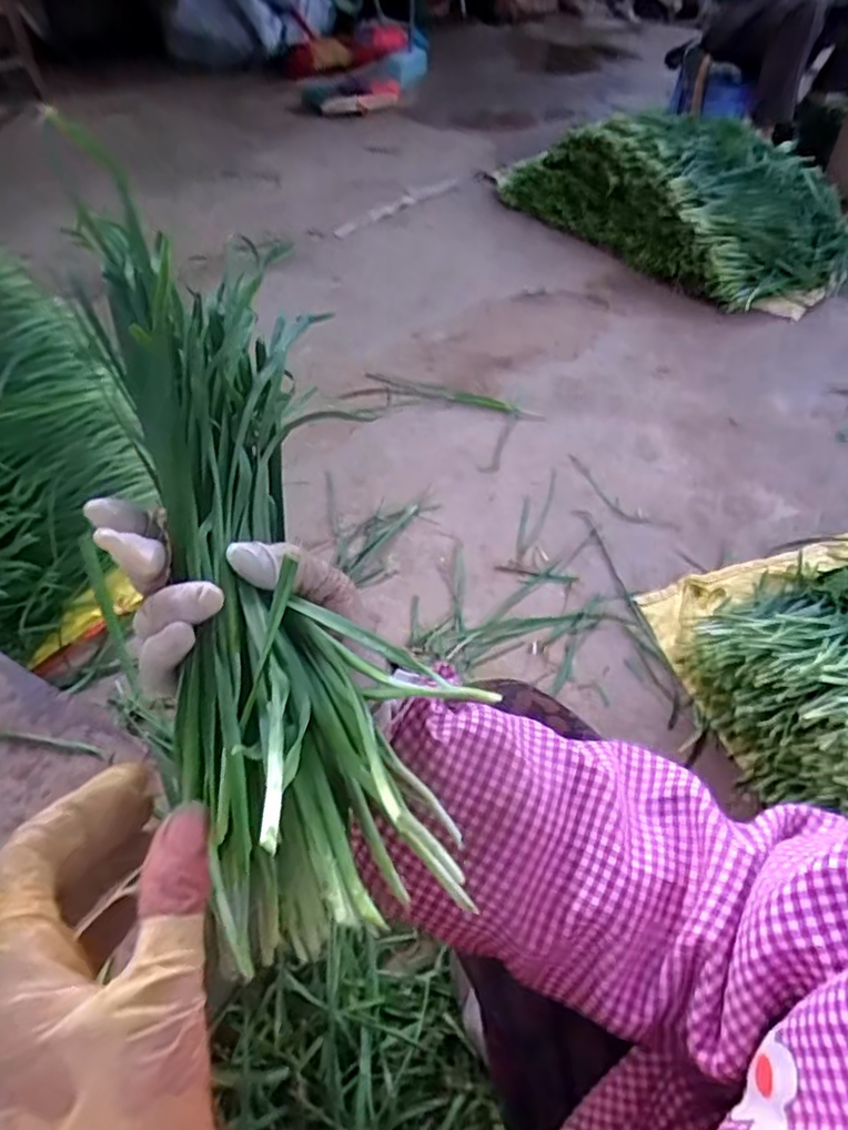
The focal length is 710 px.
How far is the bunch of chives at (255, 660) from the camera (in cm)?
29.2
